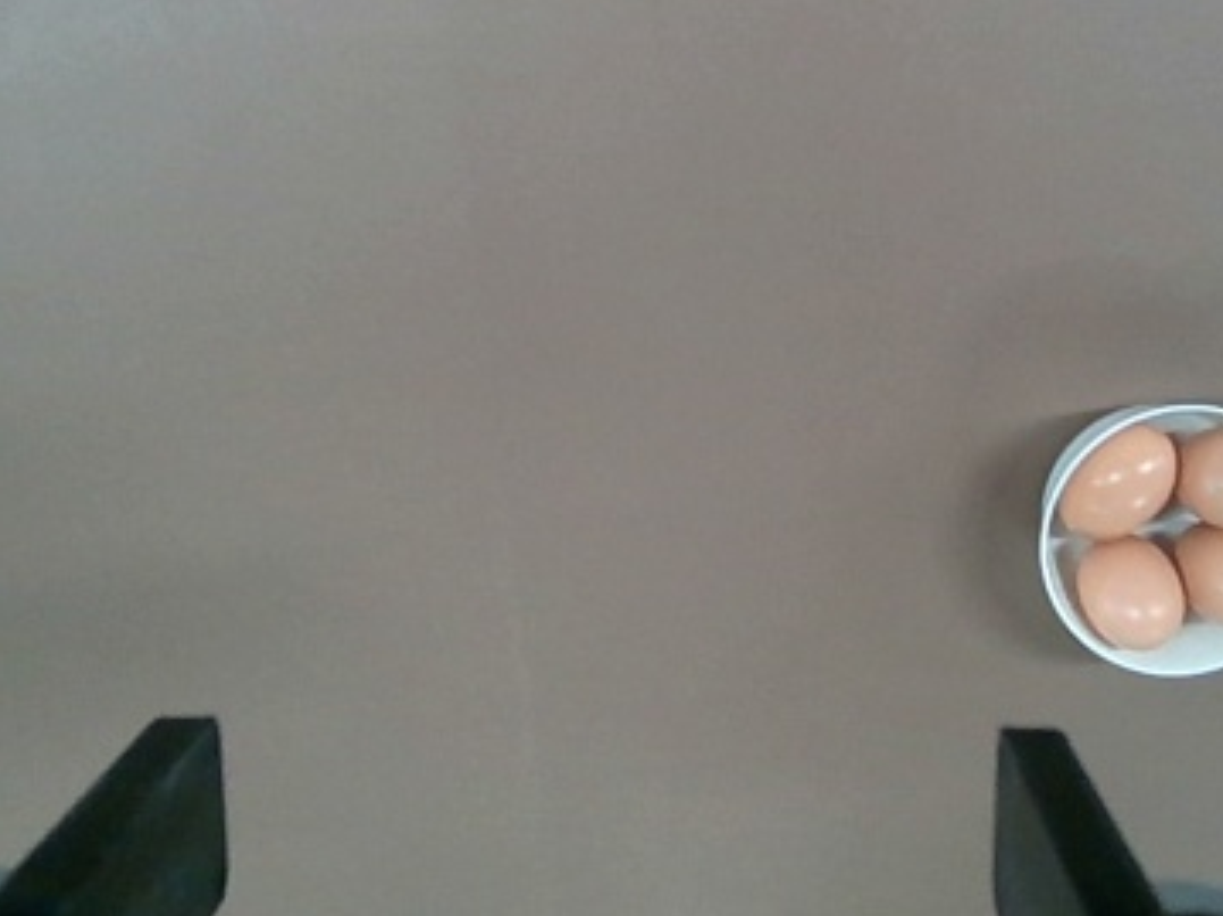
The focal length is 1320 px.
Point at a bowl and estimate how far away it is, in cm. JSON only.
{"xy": [1211, 645], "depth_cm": 56.1}
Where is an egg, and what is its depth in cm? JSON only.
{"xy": [1119, 488], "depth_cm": 54.2}
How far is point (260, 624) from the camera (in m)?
0.605
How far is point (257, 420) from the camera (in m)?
0.589
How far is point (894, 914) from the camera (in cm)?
62.5
